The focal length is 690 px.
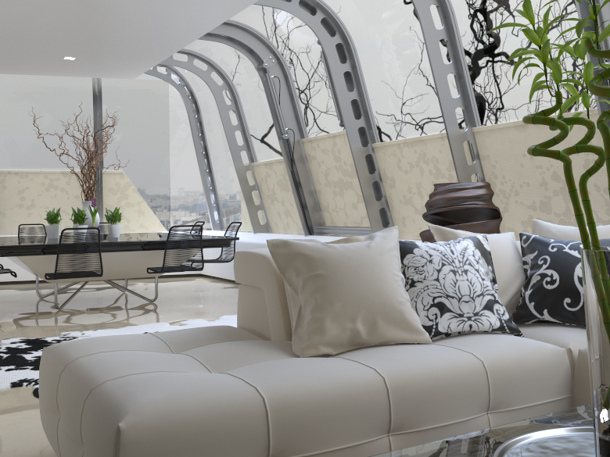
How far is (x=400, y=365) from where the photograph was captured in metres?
2.51

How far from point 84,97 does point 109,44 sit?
3260 mm

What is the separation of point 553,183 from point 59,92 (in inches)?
311

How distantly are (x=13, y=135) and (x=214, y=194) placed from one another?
3165 millimetres

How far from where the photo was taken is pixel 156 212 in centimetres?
1157

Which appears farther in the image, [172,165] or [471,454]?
[172,165]

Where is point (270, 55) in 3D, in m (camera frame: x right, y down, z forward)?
(-0.42, -2.08, 8.30)

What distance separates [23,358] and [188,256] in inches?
113

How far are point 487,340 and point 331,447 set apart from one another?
92cm

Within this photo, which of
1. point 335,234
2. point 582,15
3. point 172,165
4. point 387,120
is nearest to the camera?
point 582,15

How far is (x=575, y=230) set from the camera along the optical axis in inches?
141

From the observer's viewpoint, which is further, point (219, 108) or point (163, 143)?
point (163, 143)

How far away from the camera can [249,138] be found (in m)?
9.89

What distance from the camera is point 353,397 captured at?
2.32m

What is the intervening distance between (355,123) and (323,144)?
0.96 meters

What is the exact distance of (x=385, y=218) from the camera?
7.47 meters

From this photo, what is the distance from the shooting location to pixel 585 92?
1.66 meters

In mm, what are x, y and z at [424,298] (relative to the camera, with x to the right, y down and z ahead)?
(515, 300, 2980)

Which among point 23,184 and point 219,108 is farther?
point 23,184

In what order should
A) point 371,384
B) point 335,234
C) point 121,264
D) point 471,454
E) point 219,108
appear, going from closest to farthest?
point 471,454 < point 371,384 < point 121,264 < point 335,234 < point 219,108

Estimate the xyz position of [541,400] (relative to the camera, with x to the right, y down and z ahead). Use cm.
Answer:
(94, 68, 272)

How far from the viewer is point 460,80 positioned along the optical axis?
5.86 meters

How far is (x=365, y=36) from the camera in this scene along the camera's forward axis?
6.84m
